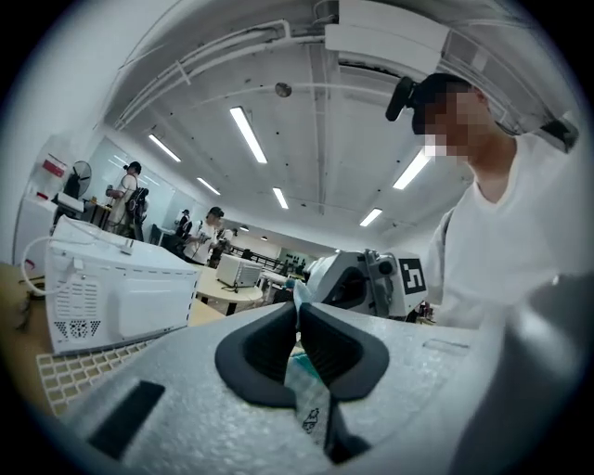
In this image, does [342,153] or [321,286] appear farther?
[342,153]

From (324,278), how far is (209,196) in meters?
7.253

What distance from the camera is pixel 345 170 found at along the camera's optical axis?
10.134ft

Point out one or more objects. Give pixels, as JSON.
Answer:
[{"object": "fabric", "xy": [306, 394]}]

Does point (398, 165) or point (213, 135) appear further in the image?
point (213, 135)

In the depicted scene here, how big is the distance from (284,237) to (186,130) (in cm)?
519.7

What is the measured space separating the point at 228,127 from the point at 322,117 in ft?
8.002

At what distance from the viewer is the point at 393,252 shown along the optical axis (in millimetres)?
182

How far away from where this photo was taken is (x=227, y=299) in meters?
0.935

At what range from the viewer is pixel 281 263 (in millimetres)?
5710

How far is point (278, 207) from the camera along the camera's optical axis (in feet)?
18.961

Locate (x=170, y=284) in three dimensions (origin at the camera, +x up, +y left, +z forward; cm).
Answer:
(-14.8, 37.2, 31.5)

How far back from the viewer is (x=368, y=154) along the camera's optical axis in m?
2.421

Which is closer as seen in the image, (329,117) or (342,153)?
(329,117)

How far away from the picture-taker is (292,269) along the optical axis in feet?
18.715

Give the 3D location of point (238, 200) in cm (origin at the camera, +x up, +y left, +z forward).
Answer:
(148.2, 259.2, 589.1)

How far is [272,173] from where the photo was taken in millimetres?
4330

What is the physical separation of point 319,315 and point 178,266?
0.496m
